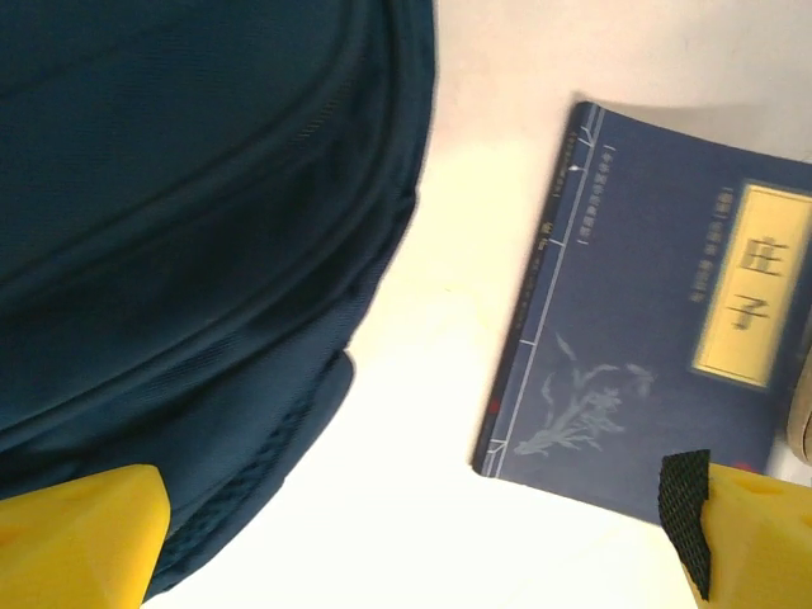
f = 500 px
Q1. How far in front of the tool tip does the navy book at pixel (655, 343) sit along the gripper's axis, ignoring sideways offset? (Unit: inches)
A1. 6

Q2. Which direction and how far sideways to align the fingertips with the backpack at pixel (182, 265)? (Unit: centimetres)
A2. left by 6

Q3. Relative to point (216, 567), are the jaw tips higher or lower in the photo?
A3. Higher.

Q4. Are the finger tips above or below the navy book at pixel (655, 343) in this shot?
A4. Below.

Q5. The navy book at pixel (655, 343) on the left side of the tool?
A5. No.

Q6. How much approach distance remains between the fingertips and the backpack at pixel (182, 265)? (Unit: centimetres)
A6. 5

